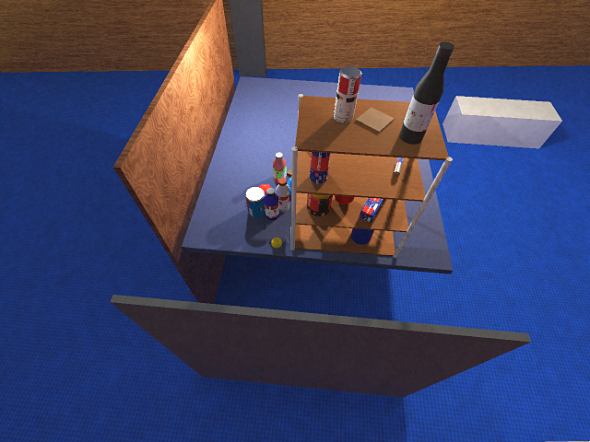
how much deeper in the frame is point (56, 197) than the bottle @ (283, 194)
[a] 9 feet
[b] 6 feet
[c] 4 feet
c

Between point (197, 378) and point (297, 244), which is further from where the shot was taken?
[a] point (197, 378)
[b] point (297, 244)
a

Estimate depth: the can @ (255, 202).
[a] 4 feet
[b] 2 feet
a

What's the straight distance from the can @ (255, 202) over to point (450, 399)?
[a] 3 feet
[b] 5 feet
b

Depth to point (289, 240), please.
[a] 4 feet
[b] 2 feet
a

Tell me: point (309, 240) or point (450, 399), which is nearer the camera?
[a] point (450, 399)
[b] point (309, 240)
b

